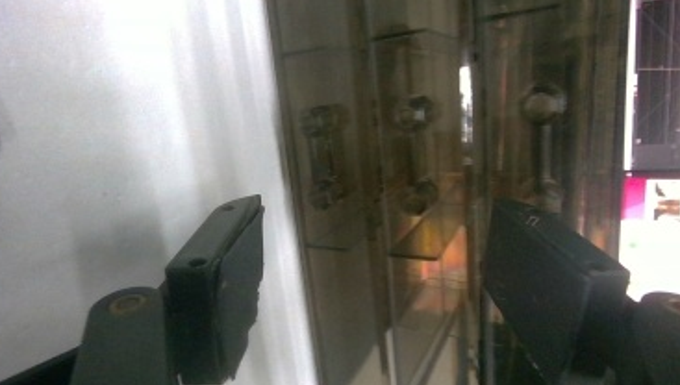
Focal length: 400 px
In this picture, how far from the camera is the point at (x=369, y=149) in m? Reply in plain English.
The point at (x=369, y=149) has a depth from the camera of 0.134m.
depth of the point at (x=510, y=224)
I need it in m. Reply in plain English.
Relative to the camera, the point at (x=510, y=224) sits at a depth of 0.087m.
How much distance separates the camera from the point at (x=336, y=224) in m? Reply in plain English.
The camera is separated from the point at (x=336, y=224) by 0.147m.
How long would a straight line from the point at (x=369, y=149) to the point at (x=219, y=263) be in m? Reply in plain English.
distance from the point at (x=369, y=149) to the point at (x=219, y=263) is roughly 0.077m
